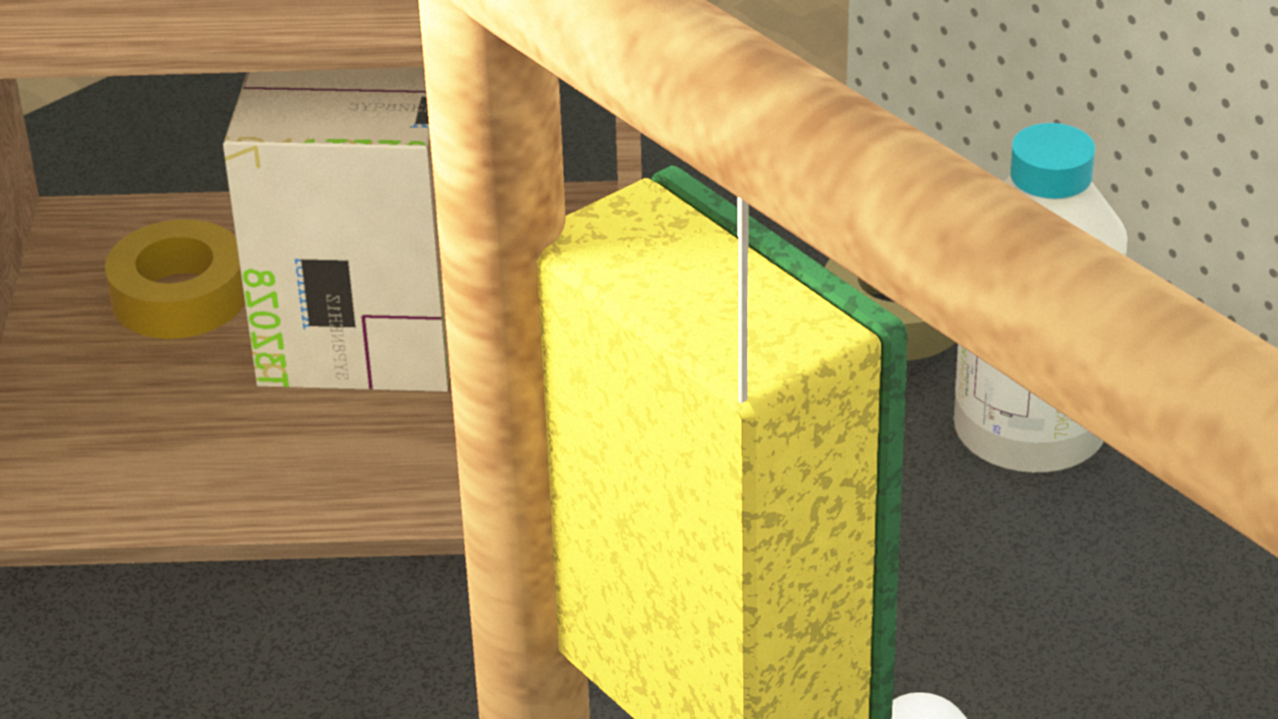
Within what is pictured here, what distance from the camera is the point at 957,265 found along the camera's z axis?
1.409ft

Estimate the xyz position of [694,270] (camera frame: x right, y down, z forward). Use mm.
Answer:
(11, -17, 547)

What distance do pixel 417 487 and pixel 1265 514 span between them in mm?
700

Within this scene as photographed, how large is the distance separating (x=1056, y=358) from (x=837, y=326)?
11.8 centimetres

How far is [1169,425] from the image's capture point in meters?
0.403

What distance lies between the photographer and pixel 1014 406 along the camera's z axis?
1.064m

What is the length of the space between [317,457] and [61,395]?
0.371 ft

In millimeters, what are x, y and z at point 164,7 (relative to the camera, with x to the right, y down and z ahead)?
(-158, -117, 936)

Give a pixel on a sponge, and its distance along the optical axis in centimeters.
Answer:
(708,486), 53.6 centimeters

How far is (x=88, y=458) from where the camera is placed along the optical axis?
108.9cm

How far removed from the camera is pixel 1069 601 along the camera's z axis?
3.367 ft

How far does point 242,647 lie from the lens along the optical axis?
101.8cm

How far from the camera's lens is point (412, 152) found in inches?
41.08

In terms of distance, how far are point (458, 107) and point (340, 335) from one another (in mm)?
578

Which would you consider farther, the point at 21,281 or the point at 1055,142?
the point at 21,281

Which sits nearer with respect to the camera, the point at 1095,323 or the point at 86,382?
the point at 1095,323

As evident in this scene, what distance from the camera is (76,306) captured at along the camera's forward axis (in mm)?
1165

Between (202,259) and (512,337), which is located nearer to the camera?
(512,337)
